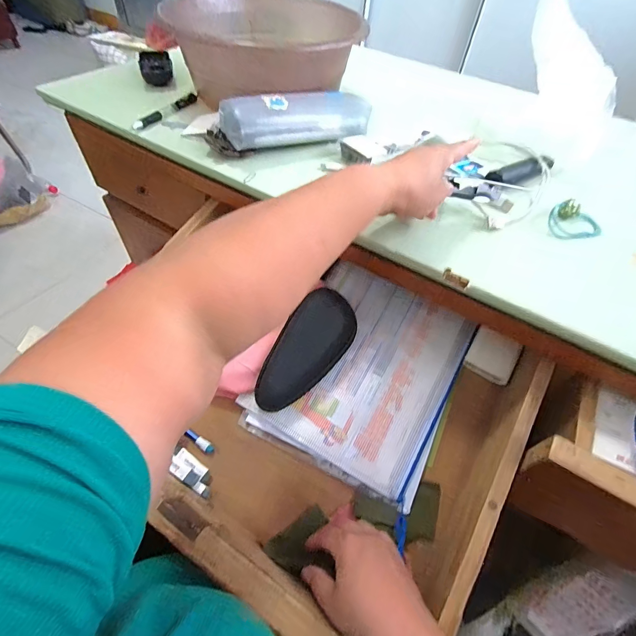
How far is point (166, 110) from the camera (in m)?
0.538
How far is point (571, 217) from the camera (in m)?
0.417
